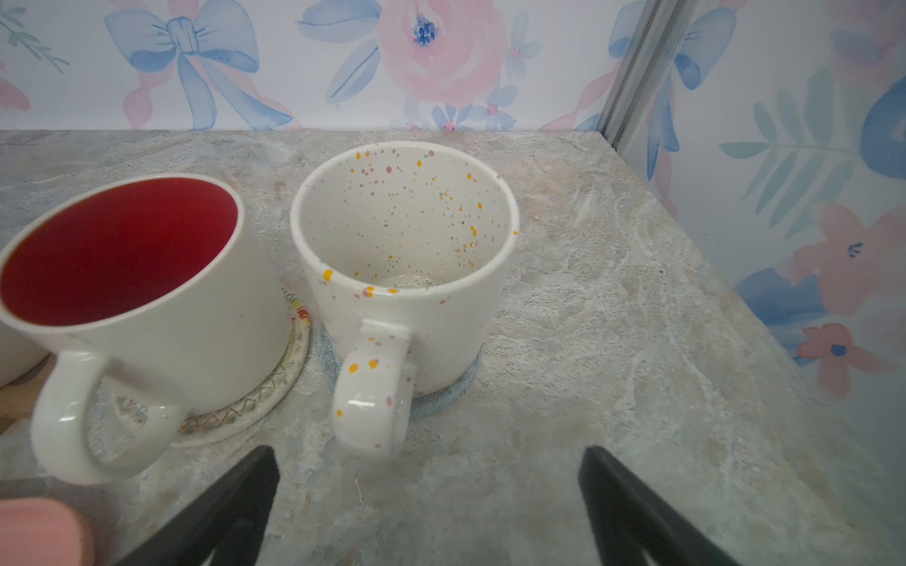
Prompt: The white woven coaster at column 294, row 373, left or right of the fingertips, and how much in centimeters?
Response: left: 7.4 cm

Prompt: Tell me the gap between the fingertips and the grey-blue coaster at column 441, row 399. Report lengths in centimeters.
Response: 8.1 cm

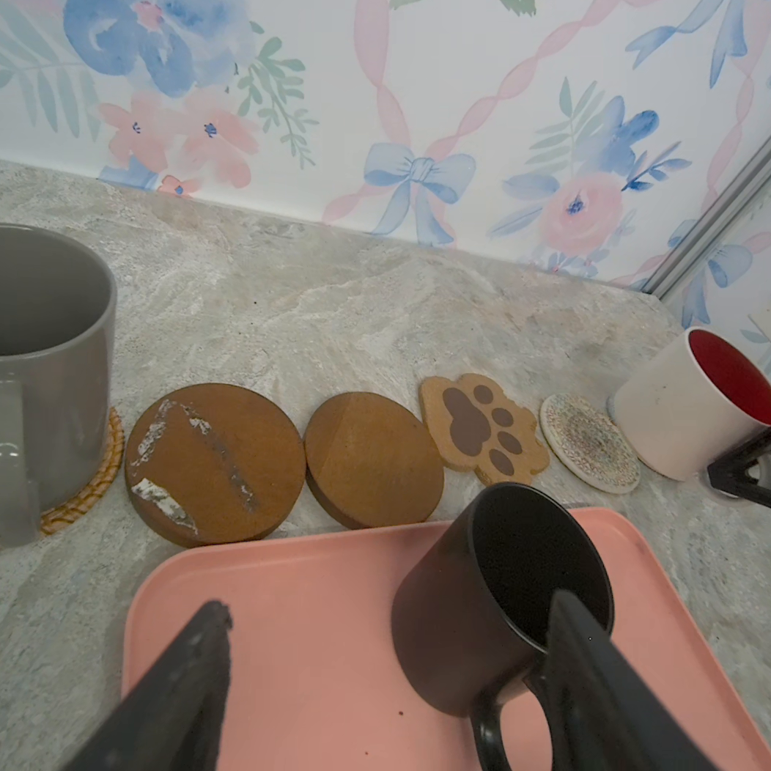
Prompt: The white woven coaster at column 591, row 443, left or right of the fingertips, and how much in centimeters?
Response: right: 20.5 cm

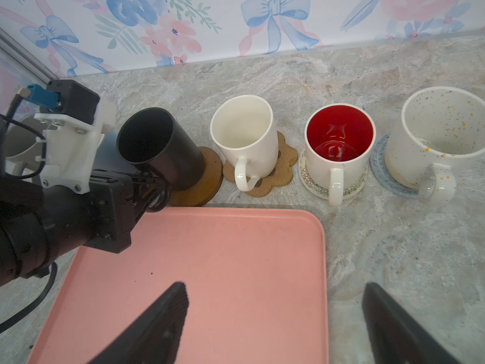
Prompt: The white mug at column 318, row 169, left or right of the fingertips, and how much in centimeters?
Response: right: 5.8 cm

